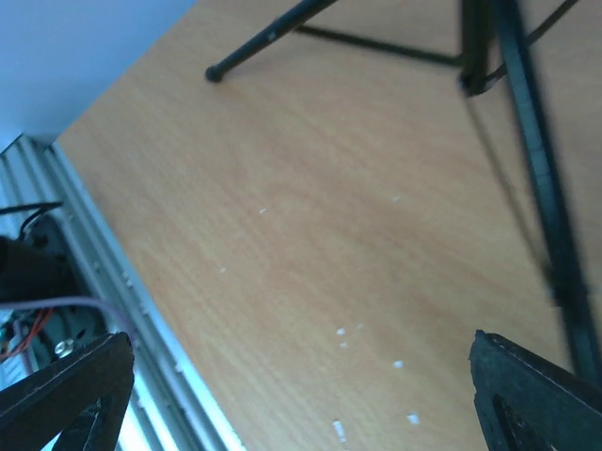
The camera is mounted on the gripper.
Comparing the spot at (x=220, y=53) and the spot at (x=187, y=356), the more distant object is the spot at (x=220, y=53).
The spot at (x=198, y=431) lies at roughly 26.5 cm from the camera.
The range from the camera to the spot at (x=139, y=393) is 29.3 cm.
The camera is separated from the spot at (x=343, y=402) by 23.5 cm.
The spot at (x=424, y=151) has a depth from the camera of 29.1 cm.
